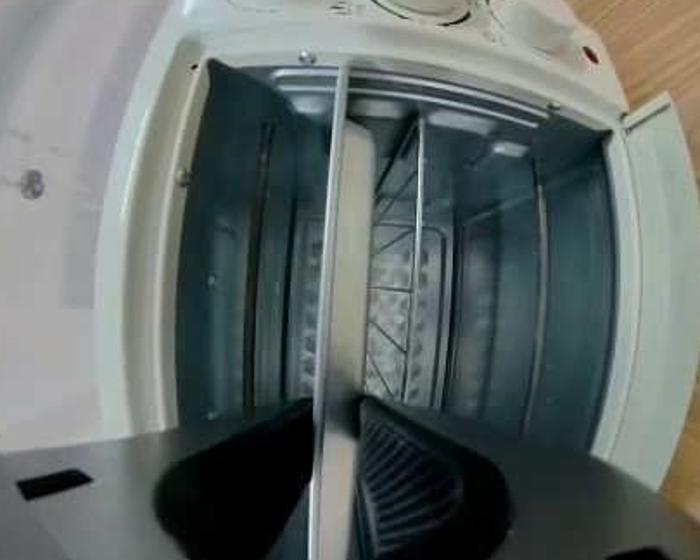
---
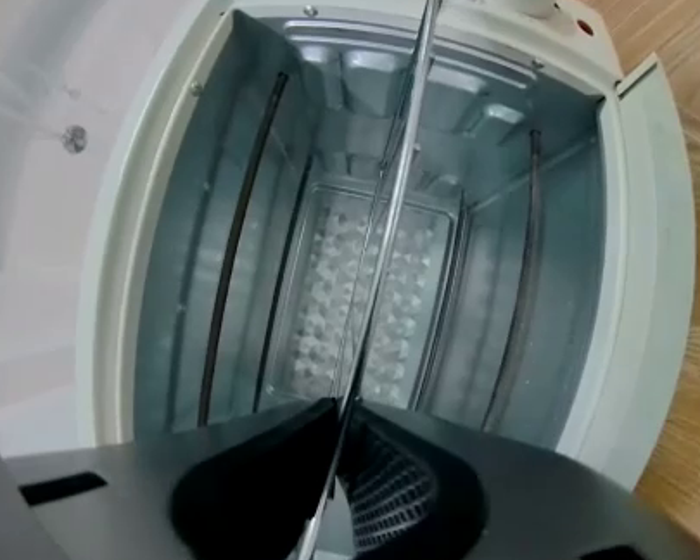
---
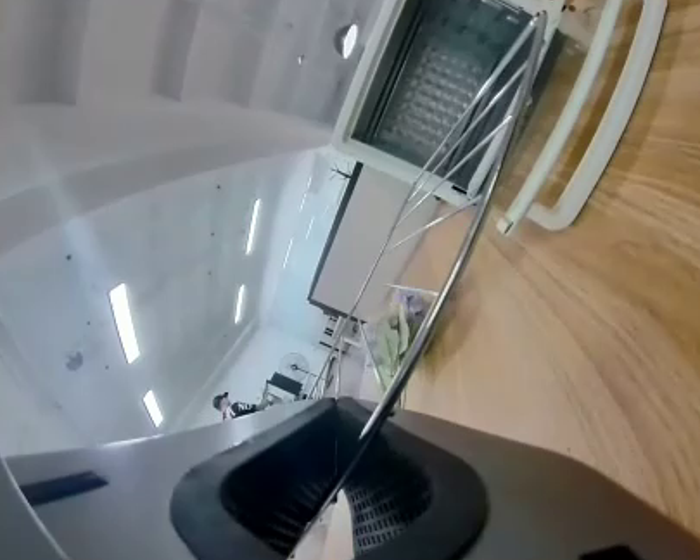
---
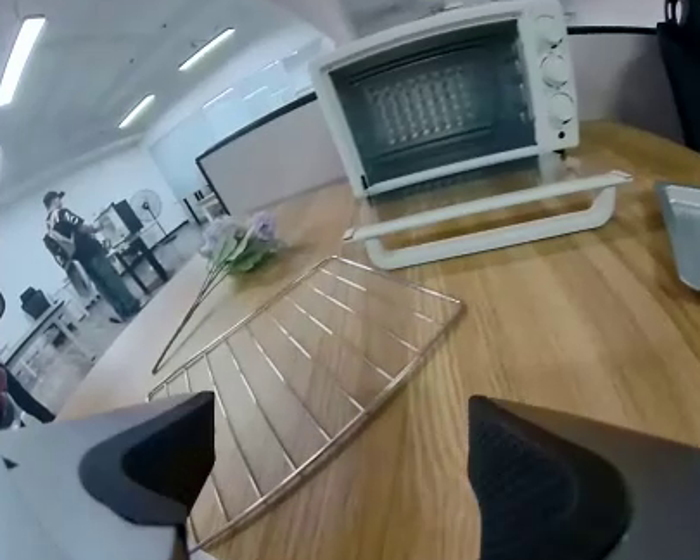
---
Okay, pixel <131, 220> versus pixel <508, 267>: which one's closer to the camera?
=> Pixel <508, 267>.
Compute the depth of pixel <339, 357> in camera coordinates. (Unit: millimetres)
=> 222mm.
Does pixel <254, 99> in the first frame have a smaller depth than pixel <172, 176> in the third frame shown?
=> Yes.
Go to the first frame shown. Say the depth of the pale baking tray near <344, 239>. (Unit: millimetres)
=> 104mm.
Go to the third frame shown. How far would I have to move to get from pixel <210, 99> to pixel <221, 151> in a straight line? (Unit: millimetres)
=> 2169mm.
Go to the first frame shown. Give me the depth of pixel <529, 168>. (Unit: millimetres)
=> 157mm.
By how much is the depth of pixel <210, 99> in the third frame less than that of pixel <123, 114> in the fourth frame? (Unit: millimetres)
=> 941mm.
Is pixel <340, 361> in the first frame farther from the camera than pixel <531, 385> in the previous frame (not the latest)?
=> No.
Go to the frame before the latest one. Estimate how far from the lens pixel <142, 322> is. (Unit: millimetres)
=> 3555mm.
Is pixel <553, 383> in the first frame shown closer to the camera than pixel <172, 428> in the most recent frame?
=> No.
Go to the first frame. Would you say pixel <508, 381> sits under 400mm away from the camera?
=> Yes.
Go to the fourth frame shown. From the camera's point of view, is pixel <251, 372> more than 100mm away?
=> Yes.
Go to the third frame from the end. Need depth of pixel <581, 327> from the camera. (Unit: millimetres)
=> 111mm.
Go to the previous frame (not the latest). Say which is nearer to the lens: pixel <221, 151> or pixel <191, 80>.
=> Pixel <221, 151>.
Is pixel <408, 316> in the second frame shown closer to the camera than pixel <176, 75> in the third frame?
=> Yes.
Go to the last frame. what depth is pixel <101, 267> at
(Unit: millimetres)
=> 2182mm.
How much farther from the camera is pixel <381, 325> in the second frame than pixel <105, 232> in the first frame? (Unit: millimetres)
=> 264mm.
